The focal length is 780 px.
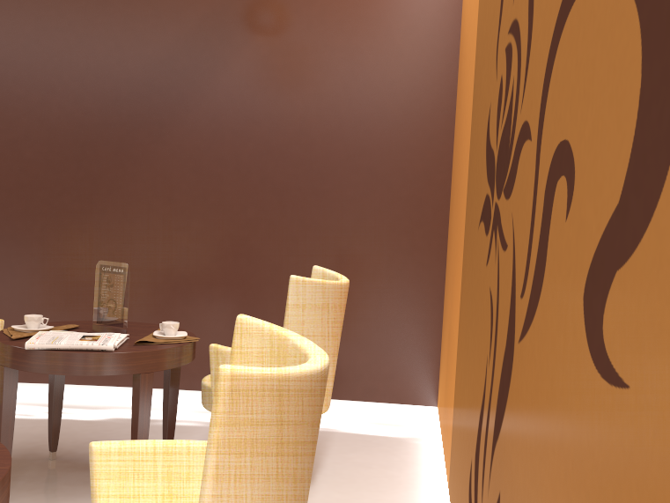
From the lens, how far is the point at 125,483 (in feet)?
6.79

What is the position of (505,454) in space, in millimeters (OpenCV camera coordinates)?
(372, 443, 1702)

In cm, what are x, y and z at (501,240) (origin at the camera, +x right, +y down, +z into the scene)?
(43, -3, 201)

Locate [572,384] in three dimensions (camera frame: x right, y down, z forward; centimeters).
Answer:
(33, 18, 107)

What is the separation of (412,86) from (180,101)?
1485 mm

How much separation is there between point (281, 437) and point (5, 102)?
4170mm

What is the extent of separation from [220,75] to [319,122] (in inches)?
27.6

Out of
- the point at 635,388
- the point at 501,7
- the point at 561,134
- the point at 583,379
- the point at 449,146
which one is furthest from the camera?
the point at 449,146

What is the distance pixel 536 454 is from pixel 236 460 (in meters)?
0.54

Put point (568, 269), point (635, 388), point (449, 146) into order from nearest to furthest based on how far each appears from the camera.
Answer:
1. point (635, 388)
2. point (568, 269)
3. point (449, 146)

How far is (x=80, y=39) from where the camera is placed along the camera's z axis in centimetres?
499

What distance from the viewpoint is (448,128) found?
492 centimetres

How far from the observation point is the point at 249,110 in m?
5.01

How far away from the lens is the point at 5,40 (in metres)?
4.96

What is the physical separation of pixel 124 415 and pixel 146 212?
126cm

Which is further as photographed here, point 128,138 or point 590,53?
point 128,138

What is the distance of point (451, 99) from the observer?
16.1ft

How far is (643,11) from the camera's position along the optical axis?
82 centimetres

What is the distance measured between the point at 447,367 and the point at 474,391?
160cm

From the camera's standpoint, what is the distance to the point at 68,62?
4.99 metres

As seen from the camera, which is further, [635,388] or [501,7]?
[501,7]

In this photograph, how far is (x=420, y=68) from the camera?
4.92 metres

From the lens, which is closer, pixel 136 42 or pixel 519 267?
pixel 519 267
